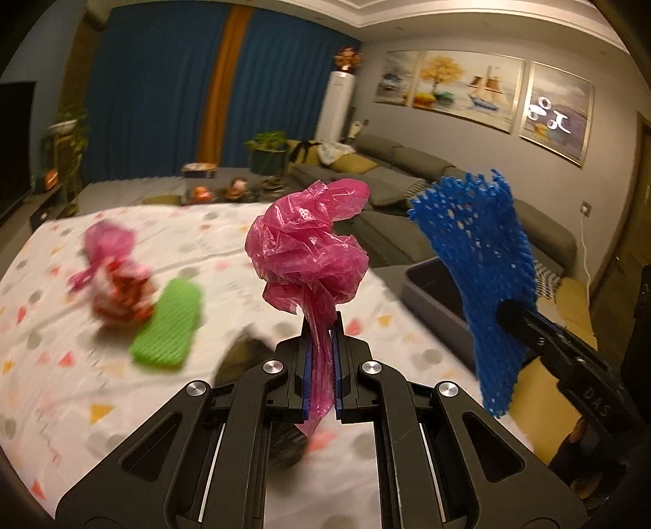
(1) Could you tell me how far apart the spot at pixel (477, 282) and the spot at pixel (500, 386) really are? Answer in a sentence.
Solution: The segment joining the spot at pixel (477, 282) and the spot at pixel (500, 386) has a length of 0.08 m.
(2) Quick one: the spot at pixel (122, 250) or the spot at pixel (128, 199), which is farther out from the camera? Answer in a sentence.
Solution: Between the spot at pixel (128, 199) and the spot at pixel (122, 250), the one lying at greater depth is the spot at pixel (128, 199).
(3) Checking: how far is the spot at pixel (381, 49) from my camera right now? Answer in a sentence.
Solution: Seen from the camera, the spot at pixel (381, 49) lies at a depth of 2.42 m.
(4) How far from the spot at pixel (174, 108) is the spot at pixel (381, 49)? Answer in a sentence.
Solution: The segment joining the spot at pixel (381, 49) and the spot at pixel (174, 108) has a length of 2.79 m.
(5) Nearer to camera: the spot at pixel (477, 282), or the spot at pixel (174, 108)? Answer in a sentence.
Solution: Checking the spot at pixel (477, 282) against the spot at pixel (174, 108), the one with less depth is the spot at pixel (477, 282).
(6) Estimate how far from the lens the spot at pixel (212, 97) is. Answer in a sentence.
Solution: Measured from the camera, the spot at pixel (212, 97) is 2.33 m away.
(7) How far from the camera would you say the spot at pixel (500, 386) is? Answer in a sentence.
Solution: The distance from the camera to the spot at pixel (500, 386) is 0.12 m.
